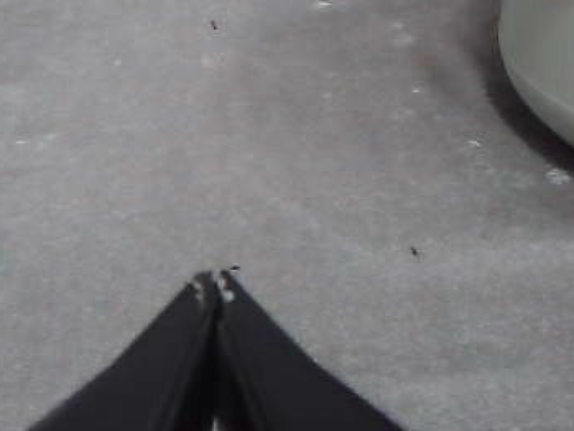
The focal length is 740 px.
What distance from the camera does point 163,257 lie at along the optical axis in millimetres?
327

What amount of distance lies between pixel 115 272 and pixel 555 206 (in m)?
0.191

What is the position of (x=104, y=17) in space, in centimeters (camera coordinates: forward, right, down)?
(53.3, -13.5, -14.7)

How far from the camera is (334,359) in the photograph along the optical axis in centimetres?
28.0

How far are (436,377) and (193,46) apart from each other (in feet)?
0.958

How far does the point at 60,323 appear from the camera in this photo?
30.1 centimetres

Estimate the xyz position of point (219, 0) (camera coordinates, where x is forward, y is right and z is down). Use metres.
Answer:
(0.538, -0.049, -0.158)

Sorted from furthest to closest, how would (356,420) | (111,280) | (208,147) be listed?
(208,147) > (111,280) > (356,420)

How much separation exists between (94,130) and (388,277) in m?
0.194

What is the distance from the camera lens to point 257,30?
0.495 m

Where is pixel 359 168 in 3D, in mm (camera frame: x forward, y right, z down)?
(369, 35, -23)

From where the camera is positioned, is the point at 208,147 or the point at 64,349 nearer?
the point at 64,349

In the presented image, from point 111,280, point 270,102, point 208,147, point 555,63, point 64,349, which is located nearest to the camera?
point 64,349

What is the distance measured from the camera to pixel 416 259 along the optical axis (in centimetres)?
31.7

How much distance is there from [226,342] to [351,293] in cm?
20.3

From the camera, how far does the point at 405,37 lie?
469 millimetres

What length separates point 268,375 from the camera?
0.094m

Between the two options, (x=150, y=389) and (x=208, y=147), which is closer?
(x=150, y=389)

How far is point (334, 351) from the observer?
0.283 metres

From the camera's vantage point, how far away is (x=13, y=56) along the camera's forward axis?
0.493m

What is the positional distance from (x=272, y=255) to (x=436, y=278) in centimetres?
6.8

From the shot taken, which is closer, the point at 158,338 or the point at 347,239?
the point at 158,338

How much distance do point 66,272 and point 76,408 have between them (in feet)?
0.814
